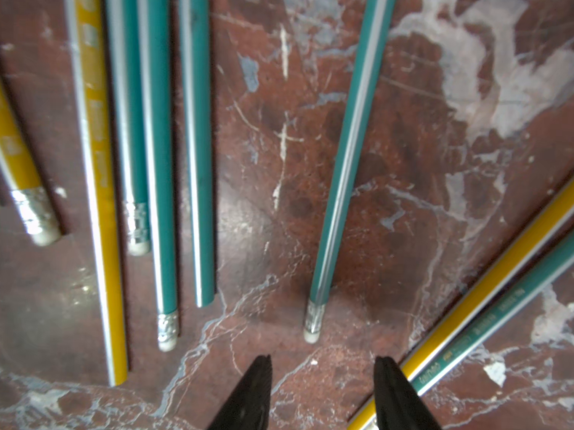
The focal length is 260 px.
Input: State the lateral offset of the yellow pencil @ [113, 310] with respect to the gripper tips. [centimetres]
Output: left 8.4 cm
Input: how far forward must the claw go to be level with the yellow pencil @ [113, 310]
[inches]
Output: about 0.5 in
